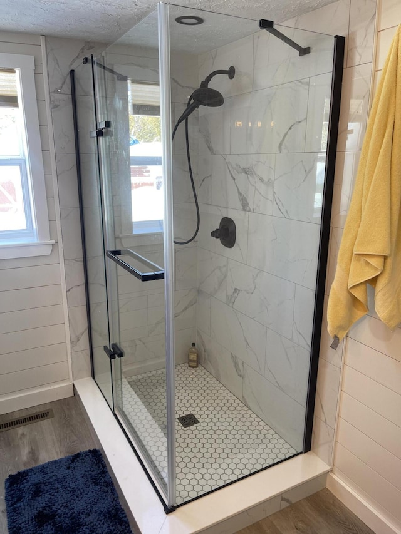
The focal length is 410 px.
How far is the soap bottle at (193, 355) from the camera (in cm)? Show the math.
Opposite edges: (193, 342), (193, 368)
Actual span ~ 11.9 cm
Span in pixels = 368 - 342 = 26 px
Depth = focal length * actual span / span in pixels = 410 * 11.9 / 26 = 187.7 cm
